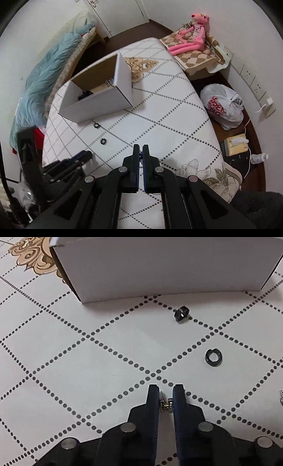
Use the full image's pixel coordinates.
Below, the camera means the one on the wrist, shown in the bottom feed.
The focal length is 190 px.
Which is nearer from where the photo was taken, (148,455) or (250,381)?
(148,455)

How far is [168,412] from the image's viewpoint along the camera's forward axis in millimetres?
131

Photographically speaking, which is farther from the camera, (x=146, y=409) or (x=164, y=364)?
(x=164, y=364)

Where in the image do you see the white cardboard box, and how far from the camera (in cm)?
(169, 266), 13.2 cm

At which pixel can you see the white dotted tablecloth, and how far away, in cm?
[69,365], 15.0 cm

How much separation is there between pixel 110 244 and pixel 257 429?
16.9 cm

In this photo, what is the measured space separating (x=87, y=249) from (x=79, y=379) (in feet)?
0.31

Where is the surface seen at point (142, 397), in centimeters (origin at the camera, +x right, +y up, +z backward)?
(0.1, -3.3, -13.6)

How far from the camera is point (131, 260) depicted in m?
0.12

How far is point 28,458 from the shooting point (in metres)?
0.12

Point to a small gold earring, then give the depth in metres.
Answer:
(166, 404), 0.132 metres

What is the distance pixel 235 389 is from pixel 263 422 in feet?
0.12

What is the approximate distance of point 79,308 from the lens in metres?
0.17

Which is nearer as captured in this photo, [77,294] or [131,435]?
[131,435]

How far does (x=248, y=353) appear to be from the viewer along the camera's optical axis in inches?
5.50

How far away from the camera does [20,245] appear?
0.23 metres

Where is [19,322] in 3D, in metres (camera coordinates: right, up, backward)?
(-0.130, 0.028, -0.172)

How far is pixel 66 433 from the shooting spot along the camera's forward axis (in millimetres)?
130

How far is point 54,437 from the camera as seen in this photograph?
130mm

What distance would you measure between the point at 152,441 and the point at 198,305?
0.12 meters
